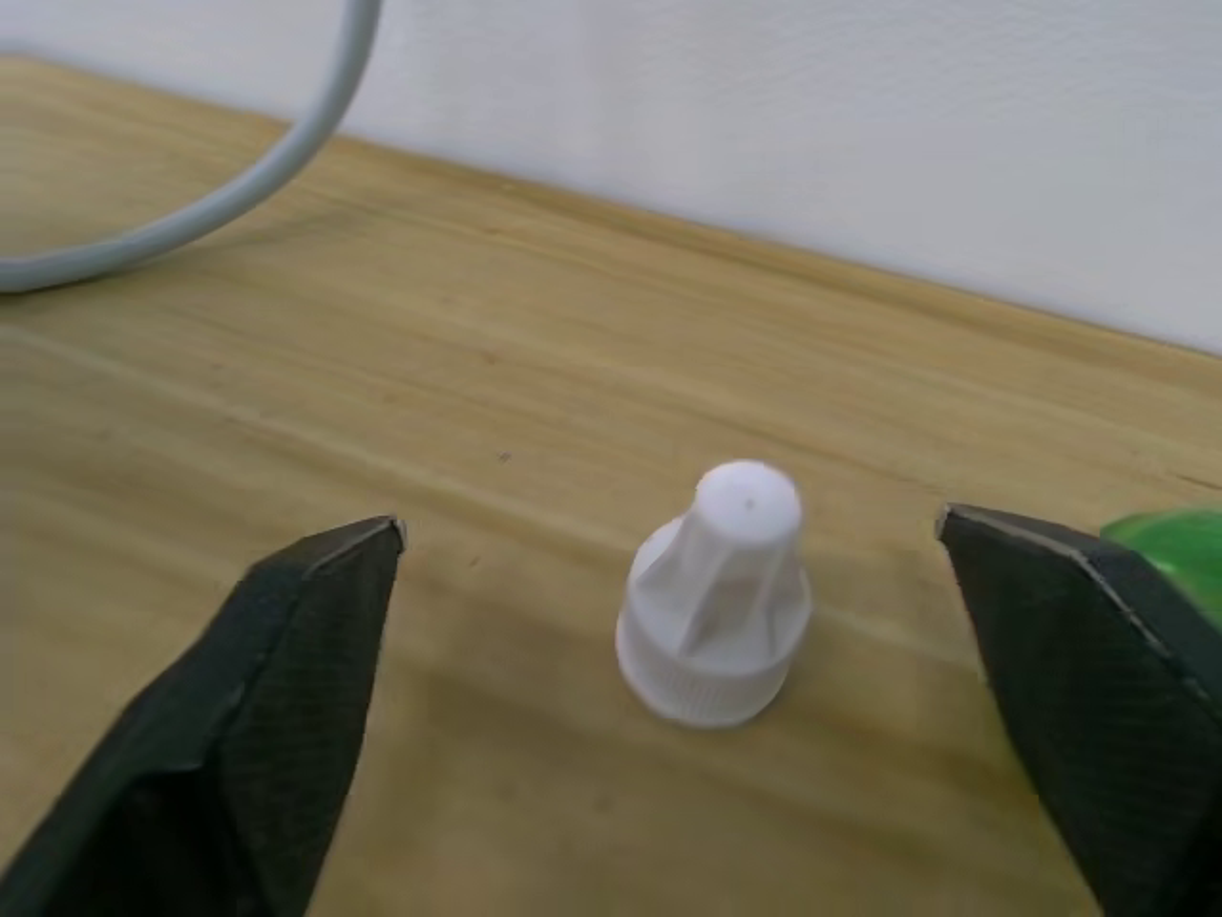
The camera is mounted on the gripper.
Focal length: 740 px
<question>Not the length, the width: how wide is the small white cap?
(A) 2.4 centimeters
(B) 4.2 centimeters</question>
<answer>A</answer>
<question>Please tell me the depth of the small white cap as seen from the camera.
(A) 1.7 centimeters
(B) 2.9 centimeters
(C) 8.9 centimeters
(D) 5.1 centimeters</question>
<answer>C</answer>
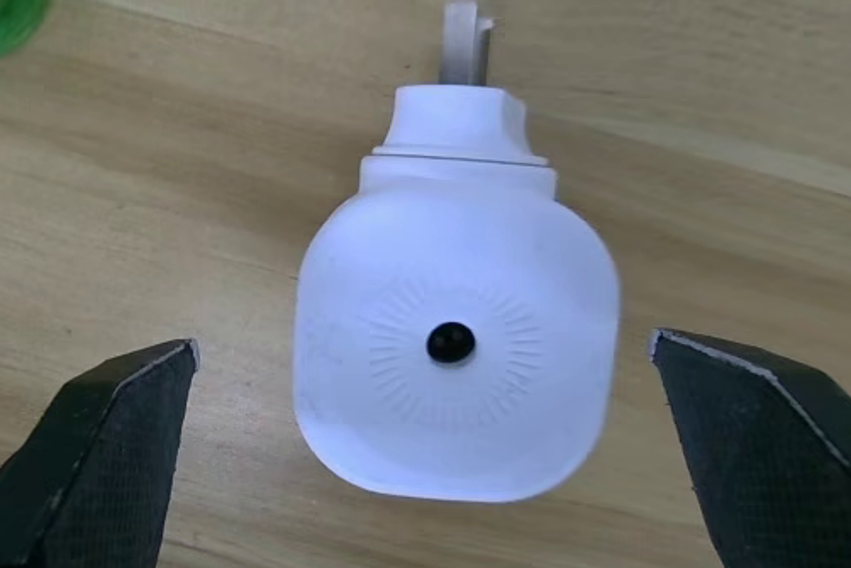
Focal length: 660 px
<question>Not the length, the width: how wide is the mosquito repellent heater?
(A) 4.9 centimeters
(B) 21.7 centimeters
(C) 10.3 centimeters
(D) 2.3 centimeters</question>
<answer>A</answer>
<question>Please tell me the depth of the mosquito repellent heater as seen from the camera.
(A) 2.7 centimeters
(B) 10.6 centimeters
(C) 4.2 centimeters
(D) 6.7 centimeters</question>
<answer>B</answer>
